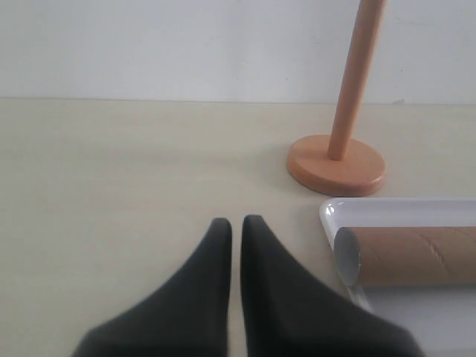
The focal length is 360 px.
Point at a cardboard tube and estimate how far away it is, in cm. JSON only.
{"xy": [374, 256], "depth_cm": 29.7}
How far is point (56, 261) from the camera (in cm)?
34.6
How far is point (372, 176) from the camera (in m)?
0.455
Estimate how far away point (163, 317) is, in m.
0.060
